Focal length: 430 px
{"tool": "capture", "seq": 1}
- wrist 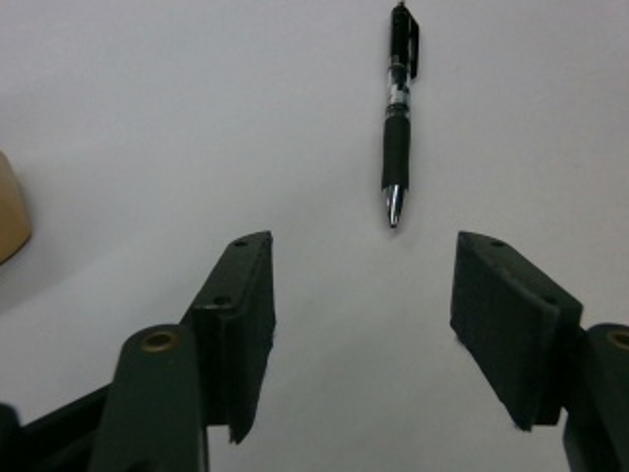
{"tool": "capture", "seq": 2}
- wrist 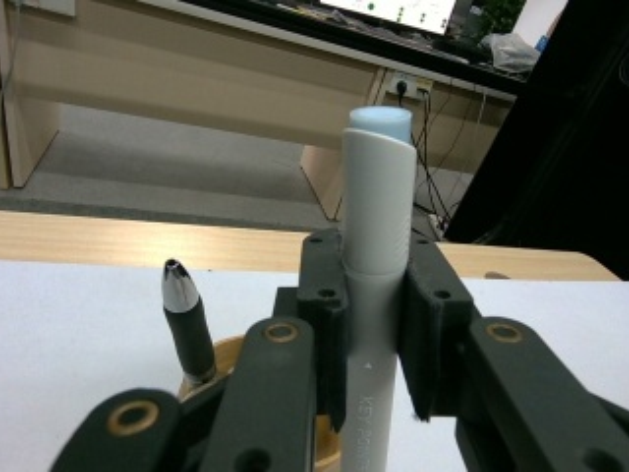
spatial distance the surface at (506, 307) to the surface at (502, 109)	1.50 meters
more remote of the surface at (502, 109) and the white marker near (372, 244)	The surface at (502, 109)
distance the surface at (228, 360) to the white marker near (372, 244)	0.14 meters
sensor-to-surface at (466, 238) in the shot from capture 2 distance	1.57 meters
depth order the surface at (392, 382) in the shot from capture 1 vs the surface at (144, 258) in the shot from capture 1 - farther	The surface at (144, 258) in the shot from capture 1
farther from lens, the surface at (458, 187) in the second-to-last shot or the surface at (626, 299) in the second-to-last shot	The surface at (458, 187) in the second-to-last shot
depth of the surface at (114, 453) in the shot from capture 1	0.05 meters
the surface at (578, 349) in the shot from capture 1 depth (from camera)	0.07 meters
